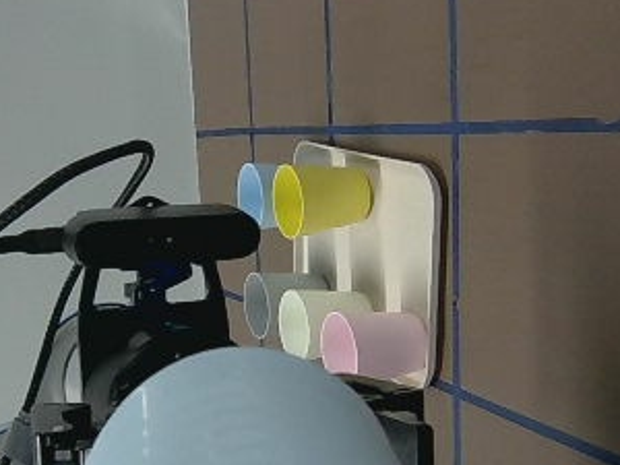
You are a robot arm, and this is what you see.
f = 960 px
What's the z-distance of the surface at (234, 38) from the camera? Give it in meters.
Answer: Depth: 1.315 meters.
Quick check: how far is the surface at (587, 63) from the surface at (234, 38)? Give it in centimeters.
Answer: Somewhere around 69.3 centimeters.
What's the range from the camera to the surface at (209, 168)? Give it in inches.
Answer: It's roughly 57.7 inches from the lens.
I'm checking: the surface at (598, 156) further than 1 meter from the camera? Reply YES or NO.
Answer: NO
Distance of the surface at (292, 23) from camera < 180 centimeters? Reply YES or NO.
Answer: YES
